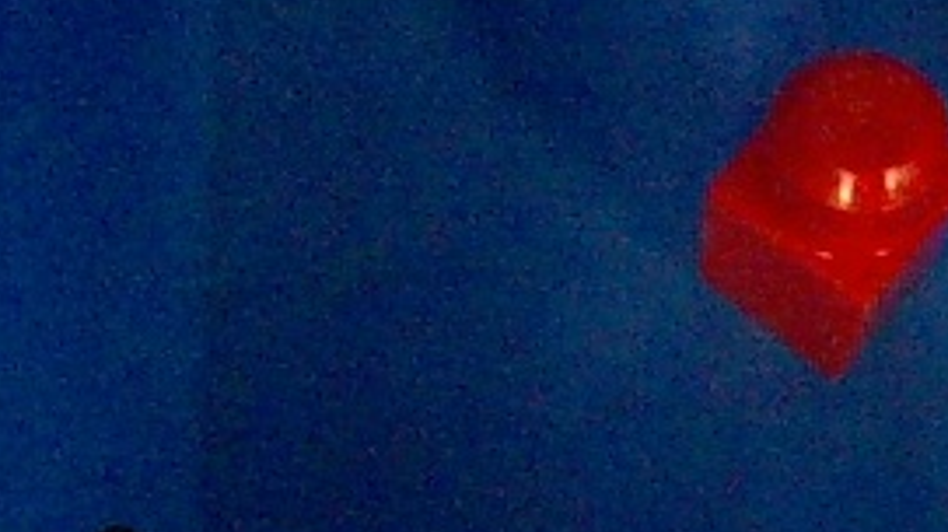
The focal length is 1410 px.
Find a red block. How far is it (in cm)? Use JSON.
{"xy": [827, 218], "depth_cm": 21.6}
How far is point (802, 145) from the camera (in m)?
0.22
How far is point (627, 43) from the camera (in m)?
0.28
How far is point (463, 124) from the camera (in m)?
0.28
